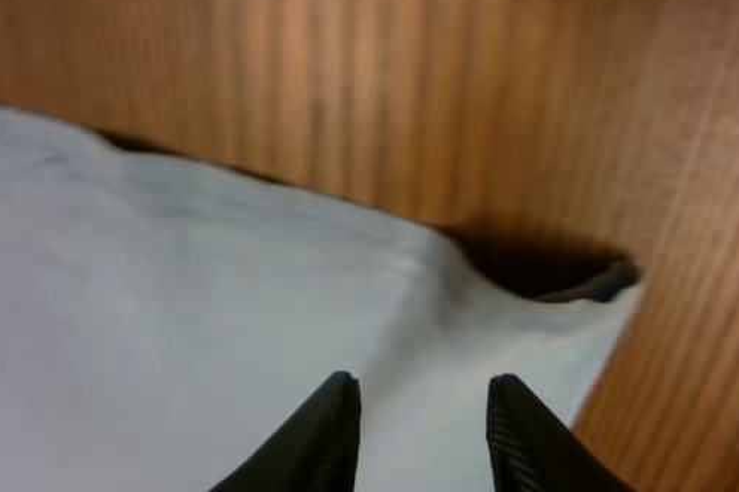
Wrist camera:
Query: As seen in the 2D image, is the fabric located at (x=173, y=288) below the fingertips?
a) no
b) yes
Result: a) no
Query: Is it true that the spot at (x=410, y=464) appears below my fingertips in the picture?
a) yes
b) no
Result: a) yes
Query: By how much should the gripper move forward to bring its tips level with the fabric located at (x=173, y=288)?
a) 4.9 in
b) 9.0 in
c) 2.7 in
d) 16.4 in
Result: c) 2.7 in
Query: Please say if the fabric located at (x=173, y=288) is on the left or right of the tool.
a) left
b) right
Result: a) left
